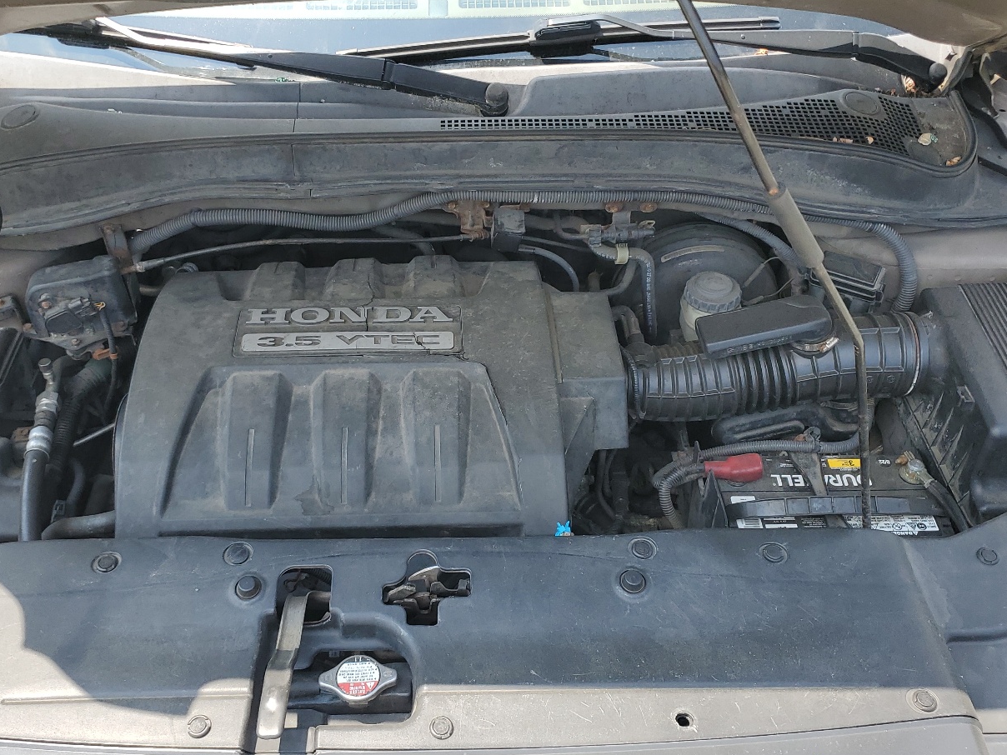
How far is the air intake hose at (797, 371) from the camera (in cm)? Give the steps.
Endpoints: (630, 387), (929, 349)
Real size ≈ 35.7 cm
Size in pixels = sqrt((929 - 630)^2 + (387 - 349)^2) = 301 px
Focal length ≈ 1000 px
Distance from the camera = focal length * real size / size in pixels = 1000 * 35.7 / 301 = 118.6 cm
